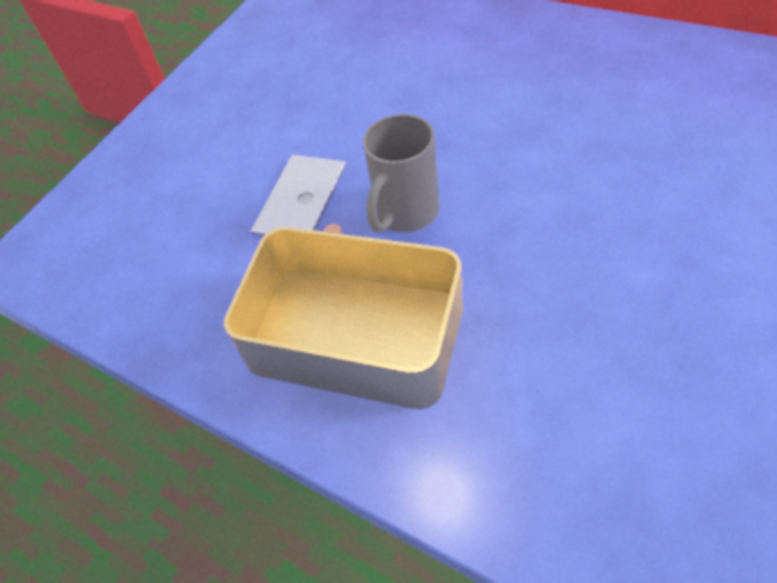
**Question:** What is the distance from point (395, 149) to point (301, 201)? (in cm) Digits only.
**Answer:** 12.5

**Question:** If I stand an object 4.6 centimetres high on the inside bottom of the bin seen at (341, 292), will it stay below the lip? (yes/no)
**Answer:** yes

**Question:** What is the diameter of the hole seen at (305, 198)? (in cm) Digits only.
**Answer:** 1.9

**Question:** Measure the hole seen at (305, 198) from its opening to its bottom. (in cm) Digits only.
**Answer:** 0.4

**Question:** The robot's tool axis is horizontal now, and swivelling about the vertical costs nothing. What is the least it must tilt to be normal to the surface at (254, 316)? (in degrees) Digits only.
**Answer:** 1

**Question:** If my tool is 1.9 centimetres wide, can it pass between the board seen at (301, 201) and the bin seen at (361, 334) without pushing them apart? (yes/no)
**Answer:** yes

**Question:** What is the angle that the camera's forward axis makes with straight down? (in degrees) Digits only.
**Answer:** 36

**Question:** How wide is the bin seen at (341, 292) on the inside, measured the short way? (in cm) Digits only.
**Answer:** 12.3

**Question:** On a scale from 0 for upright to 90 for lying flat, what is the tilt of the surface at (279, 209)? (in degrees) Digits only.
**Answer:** 90

